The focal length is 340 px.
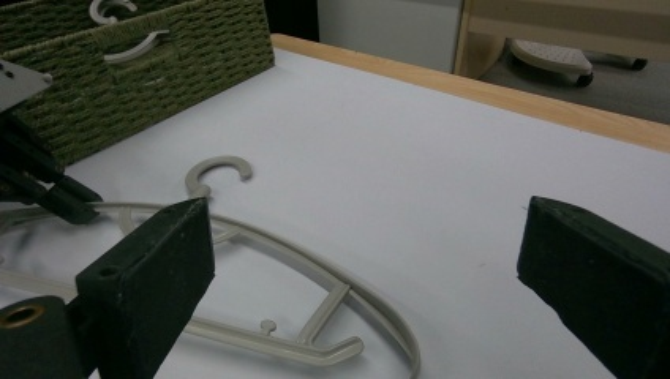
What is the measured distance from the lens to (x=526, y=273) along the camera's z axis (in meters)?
0.091

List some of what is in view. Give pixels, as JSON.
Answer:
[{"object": "hanger", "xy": [316, 261]}]

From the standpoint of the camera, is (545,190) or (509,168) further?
(509,168)

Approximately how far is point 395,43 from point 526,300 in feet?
4.993

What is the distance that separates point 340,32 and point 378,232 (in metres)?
1.625

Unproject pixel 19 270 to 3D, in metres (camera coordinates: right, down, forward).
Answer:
(-0.258, 0.067, 0.280)

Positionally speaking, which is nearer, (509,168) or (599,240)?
(599,240)

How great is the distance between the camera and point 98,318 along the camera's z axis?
0.195 ft

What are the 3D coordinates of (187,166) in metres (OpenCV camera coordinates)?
(-0.158, -0.024, 0.369)

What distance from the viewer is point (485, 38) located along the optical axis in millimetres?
1554

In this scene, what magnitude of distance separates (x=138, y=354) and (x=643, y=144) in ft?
1.531

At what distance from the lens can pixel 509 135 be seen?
1.189 ft

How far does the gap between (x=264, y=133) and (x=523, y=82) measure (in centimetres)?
163.5

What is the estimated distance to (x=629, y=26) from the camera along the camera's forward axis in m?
1.062

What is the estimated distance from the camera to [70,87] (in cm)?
36.1

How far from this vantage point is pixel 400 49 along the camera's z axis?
5.100 feet

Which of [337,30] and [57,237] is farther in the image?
[337,30]

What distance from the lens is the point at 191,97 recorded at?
0.463 m
